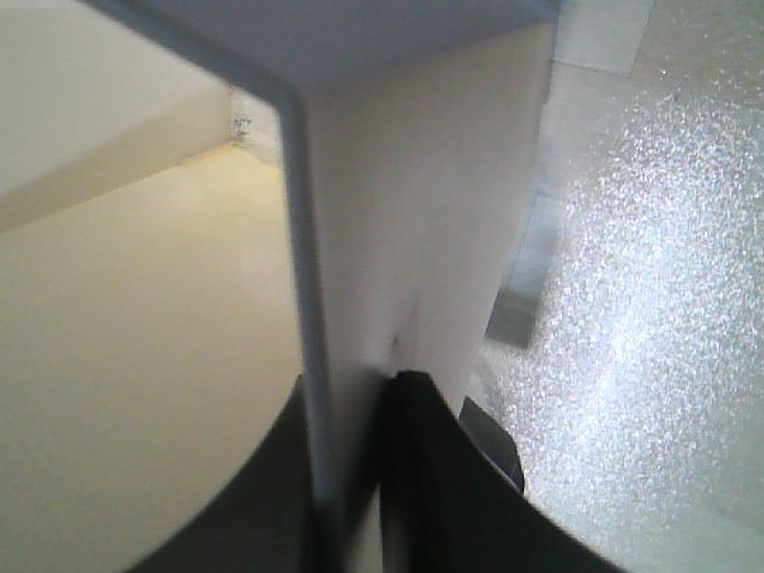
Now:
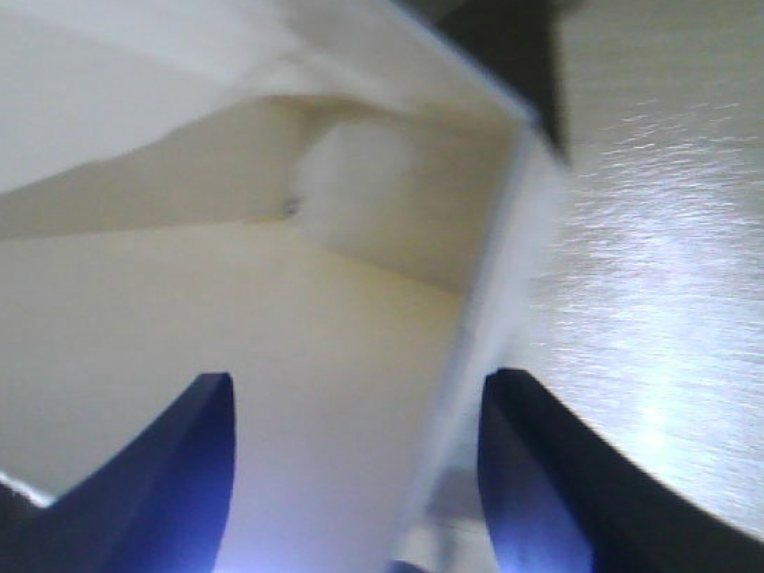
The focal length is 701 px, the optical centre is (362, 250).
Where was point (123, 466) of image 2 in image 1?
on the gripper
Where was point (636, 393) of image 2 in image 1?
[678, 212]
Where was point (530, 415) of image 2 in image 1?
on the gripper
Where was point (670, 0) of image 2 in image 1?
out of view
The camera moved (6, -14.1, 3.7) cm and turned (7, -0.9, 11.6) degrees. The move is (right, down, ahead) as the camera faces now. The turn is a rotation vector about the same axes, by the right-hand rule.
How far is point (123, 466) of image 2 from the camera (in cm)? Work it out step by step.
Same point in image 1: it moves with the camera, so can't triangulate
Depth by eye ≈ 8.9 cm
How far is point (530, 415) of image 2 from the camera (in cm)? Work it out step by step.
Same point in image 1: it moves with the camera, so can't triangulate
Depth by eye ≈ 9.9 cm
